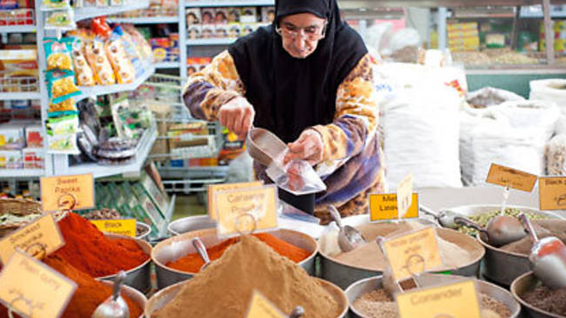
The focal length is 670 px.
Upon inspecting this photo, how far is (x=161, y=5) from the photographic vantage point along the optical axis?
4.94 metres

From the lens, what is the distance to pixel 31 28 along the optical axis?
2827mm

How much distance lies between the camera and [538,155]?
3.36 meters

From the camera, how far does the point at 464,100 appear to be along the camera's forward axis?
372 centimetres

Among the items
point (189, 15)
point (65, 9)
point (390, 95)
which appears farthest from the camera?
point (189, 15)

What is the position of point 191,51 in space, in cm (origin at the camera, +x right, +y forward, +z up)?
(-70, 509, 81)

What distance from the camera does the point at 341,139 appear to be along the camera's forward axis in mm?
1687

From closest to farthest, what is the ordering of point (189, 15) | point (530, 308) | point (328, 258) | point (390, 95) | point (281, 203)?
point (530, 308) → point (328, 258) → point (281, 203) → point (390, 95) → point (189, 15)

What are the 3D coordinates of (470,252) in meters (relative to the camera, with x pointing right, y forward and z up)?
(0.39, 1.42, -0.20)

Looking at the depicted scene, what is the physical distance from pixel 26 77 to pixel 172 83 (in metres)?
1.97

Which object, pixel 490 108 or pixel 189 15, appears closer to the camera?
pixel 490 108

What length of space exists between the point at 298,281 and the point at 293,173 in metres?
0.50

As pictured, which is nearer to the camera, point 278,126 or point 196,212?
point 278,126

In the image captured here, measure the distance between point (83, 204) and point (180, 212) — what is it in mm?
3096

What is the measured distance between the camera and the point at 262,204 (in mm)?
1271

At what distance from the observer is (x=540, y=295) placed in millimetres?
1200

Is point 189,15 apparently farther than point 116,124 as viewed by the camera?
Yes

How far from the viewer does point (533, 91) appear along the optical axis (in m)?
3.89

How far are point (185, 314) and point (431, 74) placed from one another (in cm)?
273

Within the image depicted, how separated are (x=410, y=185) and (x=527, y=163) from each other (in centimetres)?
193

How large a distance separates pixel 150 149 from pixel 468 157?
1931 millimetres

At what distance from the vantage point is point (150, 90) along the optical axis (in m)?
4.48

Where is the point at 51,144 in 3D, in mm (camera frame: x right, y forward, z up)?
(-1000, 2882, 62)
